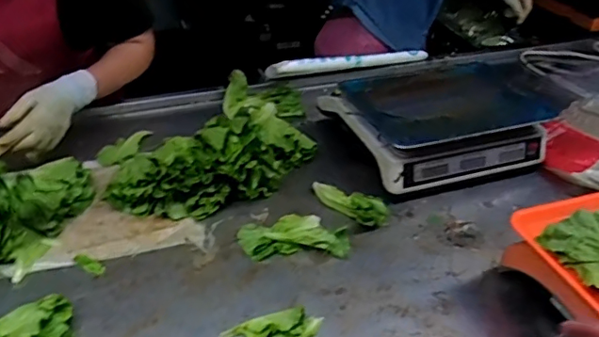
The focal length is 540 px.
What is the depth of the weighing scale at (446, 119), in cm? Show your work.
Edges: (353, 132), (576, 96)
True size ≈ 43.1 cm
Apparent size = sqrt((576 - 353)^2 + (132 - 96)^2) = 226 px
Distance = focal length * true size / apparent size = 540 * 43.1 / 226 = 103.0 cm
